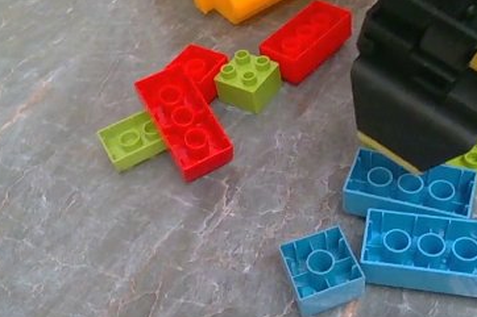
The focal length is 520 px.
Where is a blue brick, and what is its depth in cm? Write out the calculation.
Position in the image: (424, 253)
Edges: (429, 290), (438, 216)
Size in the image = √((438 − 429)² + (290 − 216)²) = 75 px
True size ≈ 3.6 cm
Distance = focal length × true size ÷ size in the image = 520 × 3.6 ÷ 75 = 25.0 cm
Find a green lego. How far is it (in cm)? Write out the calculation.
Position in the image: (249, 82)
Edges: (232, 104), (266, 57)
Size in the image = √((266 − 232)² + (104 − 57)²) = 58 px
True size ≈ 3.8 cm
Distance = focal length × true size ÷ size in the image = 520 × 3.8 ÷ 58 = 34.1 cm
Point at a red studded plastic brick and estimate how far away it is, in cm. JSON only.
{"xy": [319, 29], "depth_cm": 35.5}
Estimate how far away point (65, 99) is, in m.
0.36
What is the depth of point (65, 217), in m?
0.30
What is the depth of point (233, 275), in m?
0.27
